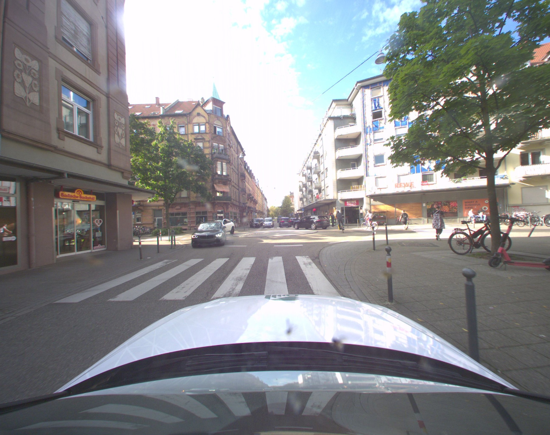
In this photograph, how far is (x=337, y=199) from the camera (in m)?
27.9

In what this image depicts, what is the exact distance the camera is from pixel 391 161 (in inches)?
238

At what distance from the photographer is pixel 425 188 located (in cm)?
2299

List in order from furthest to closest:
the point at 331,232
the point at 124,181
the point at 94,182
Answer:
1. the point at 331,232
2. the point at 124,181
3. the point at 94,182

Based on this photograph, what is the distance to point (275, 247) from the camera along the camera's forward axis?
1027 centimetres

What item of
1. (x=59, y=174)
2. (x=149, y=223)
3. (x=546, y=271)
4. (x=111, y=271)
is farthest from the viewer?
(x=149, y=223)

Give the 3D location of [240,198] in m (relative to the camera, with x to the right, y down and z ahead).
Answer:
(-8.82, -4.02, 47.26)

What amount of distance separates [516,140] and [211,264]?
30.8 ft

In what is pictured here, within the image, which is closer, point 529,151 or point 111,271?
point 111,271

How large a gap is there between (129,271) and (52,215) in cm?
424

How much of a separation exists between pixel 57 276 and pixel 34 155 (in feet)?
14.7

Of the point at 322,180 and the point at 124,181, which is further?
the point at 322,180

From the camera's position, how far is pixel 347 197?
87.1 ft

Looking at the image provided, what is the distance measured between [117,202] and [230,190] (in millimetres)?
26083

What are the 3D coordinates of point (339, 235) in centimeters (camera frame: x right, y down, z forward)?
(451, 136, 1521)

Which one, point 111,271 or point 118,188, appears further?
point 118,188

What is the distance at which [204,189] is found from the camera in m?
28.0

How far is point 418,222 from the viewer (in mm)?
23217

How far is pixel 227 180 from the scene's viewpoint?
34.0 m

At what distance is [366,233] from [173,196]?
26026 millimetres

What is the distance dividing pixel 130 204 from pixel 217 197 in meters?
21.6

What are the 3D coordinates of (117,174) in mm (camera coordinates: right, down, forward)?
(-8364, -2116, 10662)

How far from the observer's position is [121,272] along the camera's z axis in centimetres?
608
